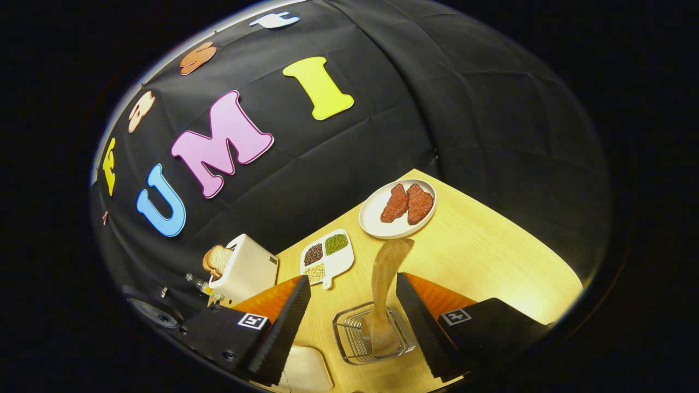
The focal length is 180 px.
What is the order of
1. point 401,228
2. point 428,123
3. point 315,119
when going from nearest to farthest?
point 401,228, point 315,119, point 428,123

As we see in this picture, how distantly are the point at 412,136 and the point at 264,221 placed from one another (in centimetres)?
73.9

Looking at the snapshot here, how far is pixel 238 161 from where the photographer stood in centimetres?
51.5

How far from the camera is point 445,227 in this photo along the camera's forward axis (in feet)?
1.019

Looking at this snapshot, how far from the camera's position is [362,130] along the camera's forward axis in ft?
2.022

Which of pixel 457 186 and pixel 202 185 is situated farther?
pixel 457 186

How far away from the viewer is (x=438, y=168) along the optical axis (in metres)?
0.798

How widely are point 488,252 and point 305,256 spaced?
449mm

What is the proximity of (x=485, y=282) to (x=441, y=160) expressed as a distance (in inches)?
28.23

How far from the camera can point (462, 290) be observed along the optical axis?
0.195m

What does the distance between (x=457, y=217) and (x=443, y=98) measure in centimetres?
55.2

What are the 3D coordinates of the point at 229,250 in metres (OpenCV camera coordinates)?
(-0.347, 0.161, 0.392)

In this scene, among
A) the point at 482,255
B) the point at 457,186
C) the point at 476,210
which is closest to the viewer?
the point at 482,255

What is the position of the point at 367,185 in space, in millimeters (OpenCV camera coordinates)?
(68, -71, 706)

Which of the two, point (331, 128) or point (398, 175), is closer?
point (331, 128)

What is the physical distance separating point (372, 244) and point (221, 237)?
0.652 metres

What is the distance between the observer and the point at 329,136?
0.589 metres

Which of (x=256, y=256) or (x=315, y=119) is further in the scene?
(x=315, y=119)

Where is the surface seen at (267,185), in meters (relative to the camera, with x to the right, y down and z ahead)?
(-0.300, -0.064, 0.583)

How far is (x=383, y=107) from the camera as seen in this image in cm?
60.4

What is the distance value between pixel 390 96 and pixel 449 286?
75.2cm

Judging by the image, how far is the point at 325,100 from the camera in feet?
1.750

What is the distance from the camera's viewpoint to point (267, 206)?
60.9 cm
